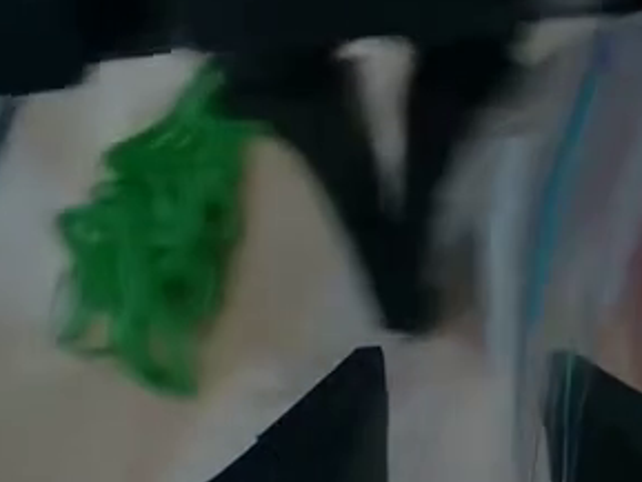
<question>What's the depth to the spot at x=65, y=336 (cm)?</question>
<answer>approx. 30.5 cm</answer>
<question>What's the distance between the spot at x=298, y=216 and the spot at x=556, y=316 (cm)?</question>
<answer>approx. 11.0 cm</answer>
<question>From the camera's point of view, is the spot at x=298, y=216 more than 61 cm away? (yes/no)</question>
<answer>no</answer>
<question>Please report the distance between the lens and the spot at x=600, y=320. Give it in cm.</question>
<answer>approx. 16.2 cm</answer>
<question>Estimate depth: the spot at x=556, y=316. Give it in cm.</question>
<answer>approx. 16.5 cm</answer>
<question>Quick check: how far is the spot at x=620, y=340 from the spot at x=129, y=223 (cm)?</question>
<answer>approx. 17.3 cm</answer>
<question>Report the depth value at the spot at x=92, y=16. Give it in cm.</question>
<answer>approx. 15.8 cm</answer>
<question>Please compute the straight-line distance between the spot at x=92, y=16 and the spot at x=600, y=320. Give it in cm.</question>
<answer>approx. 13.1 cm</answer>
